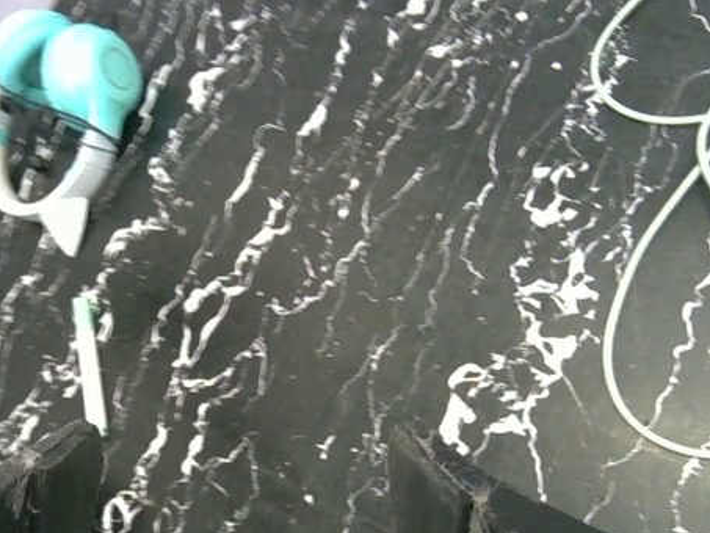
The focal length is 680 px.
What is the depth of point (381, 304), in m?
0.44
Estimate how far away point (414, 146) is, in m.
0.46
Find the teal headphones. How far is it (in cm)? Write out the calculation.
Location: (65, 63)
Endpoints: (6, 212), (85, 24)
Apparent size = sqrt((85 - 6)^2 + (212 - 24)^2) = 204 px
Physical size: about 18.2 cm
Distance from the camera = focal length * physical size / apparent size = 680 * 18.2 / 204 = 60.7 cm
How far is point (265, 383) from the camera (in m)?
0.47
